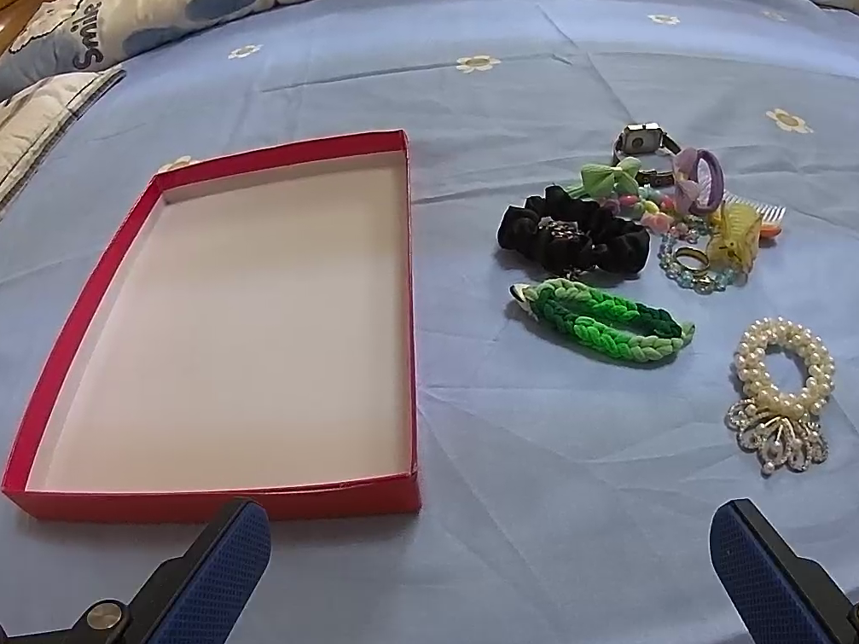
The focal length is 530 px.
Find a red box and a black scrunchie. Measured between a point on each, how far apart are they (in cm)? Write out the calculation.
Red box: pixel (233, 348), depth ≈ 25.7 cm
Black scrunchie: pixel (612, 244), depth ≈ 28.1 cm
Gap in the image plane ≈ 21.2 cm
Depth gap = 28.1 - 25.7 = 2.4 cm
Straight-line distance = √(gap in the image plane² + depth gap²) = √(21.2² + 2.4²) = 21.3 cm
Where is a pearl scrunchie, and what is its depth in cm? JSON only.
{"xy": [778, 425], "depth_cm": 21.2}
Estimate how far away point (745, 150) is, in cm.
38.8
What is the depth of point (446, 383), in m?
0.241
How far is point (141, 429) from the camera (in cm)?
22.1
